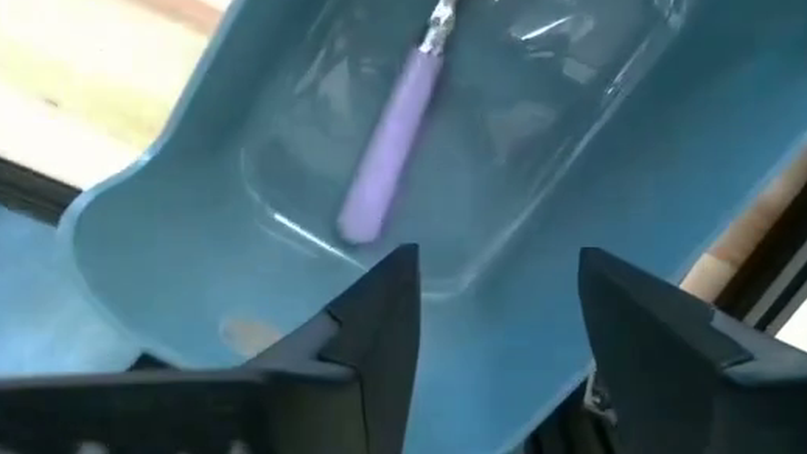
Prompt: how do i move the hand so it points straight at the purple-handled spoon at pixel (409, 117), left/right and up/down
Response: Shift 1.3 in to the left and 0.4 in up.

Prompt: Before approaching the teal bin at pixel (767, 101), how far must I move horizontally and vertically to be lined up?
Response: 3.0 in to the right and 1.0 in up should do it.

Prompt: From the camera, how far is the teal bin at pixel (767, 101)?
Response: I'd say 5.6 in.

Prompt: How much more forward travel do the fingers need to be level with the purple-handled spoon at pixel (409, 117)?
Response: 3.8 in along the approach axis.

